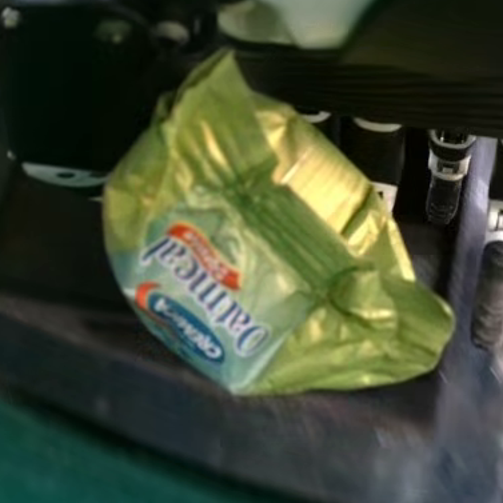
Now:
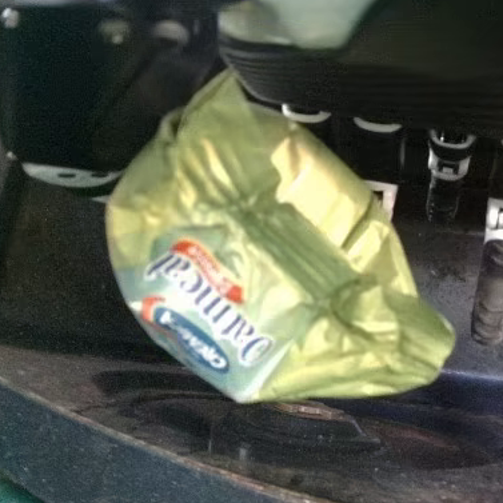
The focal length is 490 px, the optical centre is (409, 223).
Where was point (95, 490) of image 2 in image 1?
[97, 390]
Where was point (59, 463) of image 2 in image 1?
[70, 374]
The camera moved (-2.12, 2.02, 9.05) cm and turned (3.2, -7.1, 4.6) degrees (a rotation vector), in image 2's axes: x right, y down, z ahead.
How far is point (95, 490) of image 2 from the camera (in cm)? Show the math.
In image 1: (97, 390)
Lens distortion: too large to triangulate
Depth by eye: about 11.3 cm
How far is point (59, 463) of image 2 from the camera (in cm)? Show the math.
In image 1: (70, 374)
Lens distortion: too large to triangulate
Depth by eye: about 11.8 cm
